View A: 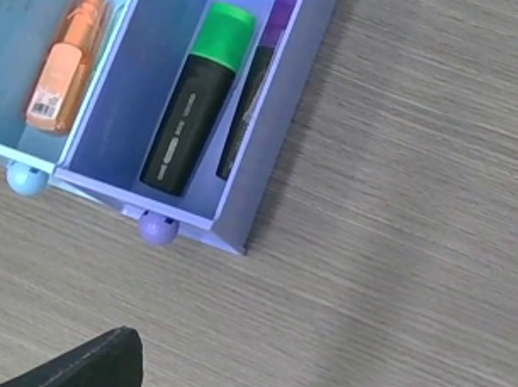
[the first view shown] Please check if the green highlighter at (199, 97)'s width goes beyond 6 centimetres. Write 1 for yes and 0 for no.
0
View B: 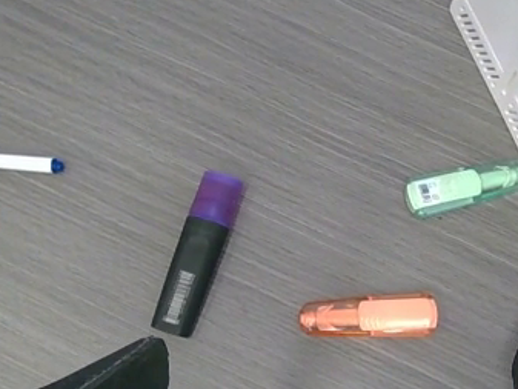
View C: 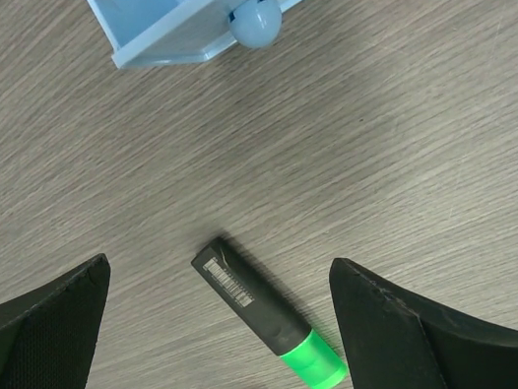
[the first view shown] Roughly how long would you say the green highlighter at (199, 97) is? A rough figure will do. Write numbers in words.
Eleven centimetres.
